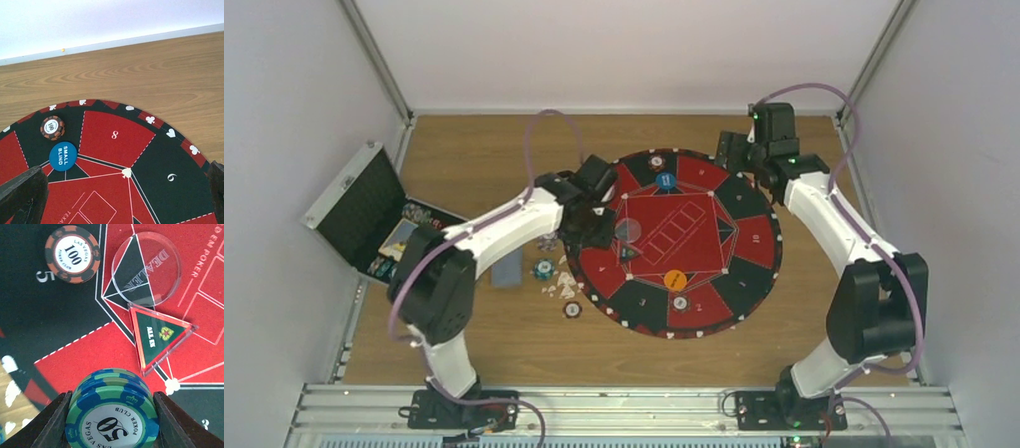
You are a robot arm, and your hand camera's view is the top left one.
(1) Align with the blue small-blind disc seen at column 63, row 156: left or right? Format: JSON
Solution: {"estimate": "left"}
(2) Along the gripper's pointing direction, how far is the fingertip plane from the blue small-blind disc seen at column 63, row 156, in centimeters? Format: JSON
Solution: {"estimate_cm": 16.8}
